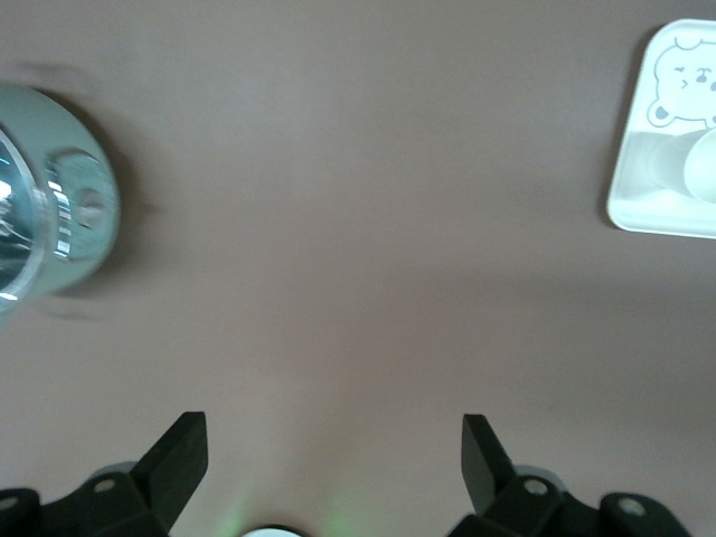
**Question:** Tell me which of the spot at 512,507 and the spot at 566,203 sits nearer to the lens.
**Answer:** The spot at 512,507 is nearer.

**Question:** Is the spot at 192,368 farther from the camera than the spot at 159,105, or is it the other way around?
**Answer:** It's the spot at 192,368.

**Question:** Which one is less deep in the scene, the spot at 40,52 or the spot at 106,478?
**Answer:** The spot at 106,478 sits closer.

